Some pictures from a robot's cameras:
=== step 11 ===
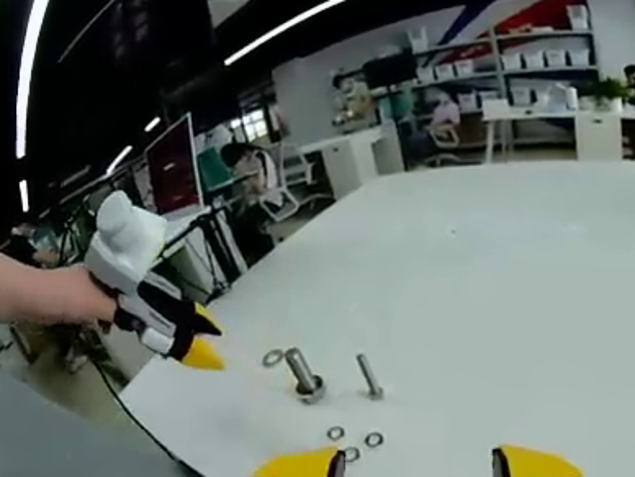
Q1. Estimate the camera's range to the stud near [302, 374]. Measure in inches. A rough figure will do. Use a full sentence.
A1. The stud near [302, 374] has a depth from the camera of 14 in.

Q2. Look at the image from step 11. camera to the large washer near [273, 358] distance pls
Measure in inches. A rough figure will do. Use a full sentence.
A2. The distance between the lens and the large washer near [273, 358] is 19 in.

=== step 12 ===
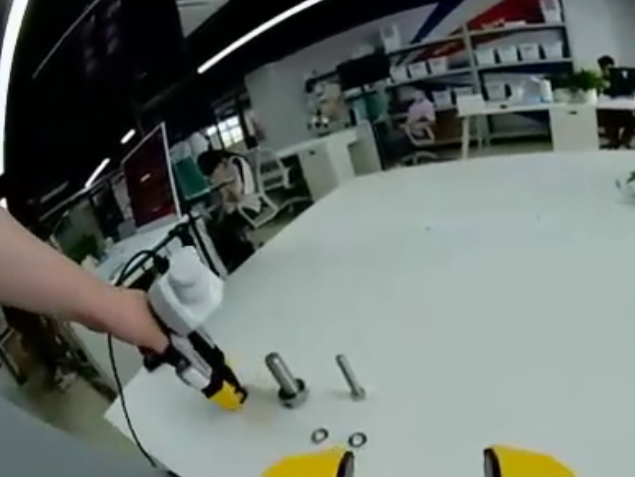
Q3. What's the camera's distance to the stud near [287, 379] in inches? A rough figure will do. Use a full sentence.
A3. Judging by eye, the stud near [287, 379] is 14 in from the camera.

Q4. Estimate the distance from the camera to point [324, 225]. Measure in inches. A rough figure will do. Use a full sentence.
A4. The camera sees point [324, 225] at a depth of 37 in.

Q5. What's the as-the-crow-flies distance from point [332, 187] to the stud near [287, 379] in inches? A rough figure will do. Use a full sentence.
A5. The estimated distance from the stud near [287, 379] to point [332, 187] is 139 in.

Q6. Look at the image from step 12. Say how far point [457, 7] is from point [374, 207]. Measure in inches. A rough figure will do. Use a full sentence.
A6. Measured point to point, point [457, 7] and point [374, 207] are 217 in apart.

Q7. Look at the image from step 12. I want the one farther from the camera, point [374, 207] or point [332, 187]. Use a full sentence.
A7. Between point [374, 207] and point [332, 187], the greater distance from the camera belongs to point [332, 187].

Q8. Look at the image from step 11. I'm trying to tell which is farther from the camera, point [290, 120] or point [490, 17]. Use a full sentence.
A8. Out of point [290, 120] and point [490, 17], the one further from the camera is point [290, 120].

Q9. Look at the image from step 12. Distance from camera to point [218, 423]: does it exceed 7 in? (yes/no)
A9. yes

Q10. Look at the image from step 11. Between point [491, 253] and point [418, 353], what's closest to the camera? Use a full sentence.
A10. Of the two, point [491, 253] and point [418, 353], the one nearest the camera is point [418, 353].

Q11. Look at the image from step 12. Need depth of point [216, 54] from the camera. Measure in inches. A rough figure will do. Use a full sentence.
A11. The distance between the camera and point [216, 54] comes out to 210 in.

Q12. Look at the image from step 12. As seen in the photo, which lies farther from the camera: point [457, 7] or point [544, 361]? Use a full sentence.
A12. Between point [457, 7] and point [544, 361], the greater distance from the camera belongs to point [457, 7].

